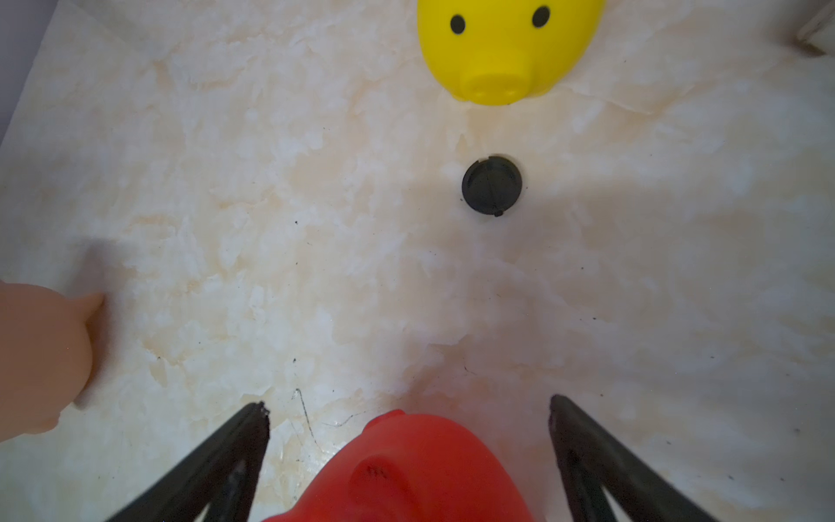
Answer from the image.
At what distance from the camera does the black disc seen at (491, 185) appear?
~19.1cm
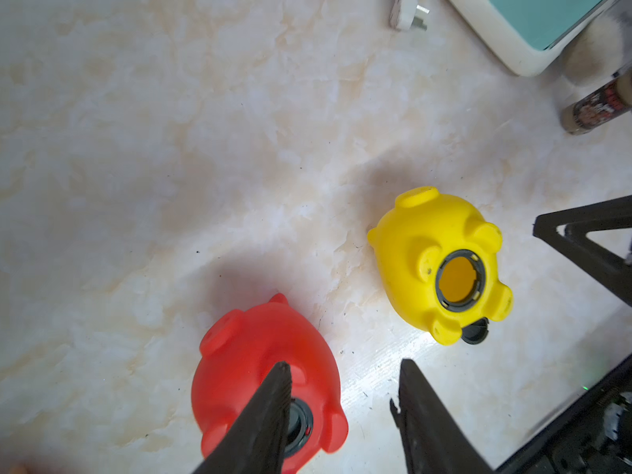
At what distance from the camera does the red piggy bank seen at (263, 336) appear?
~19.1cm
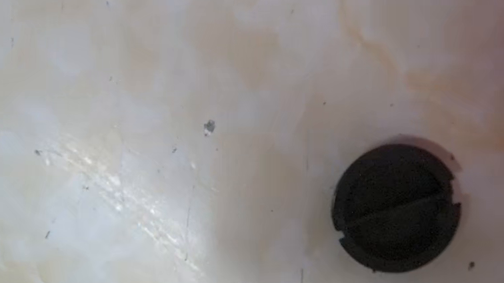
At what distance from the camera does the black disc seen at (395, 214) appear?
~13.1cm
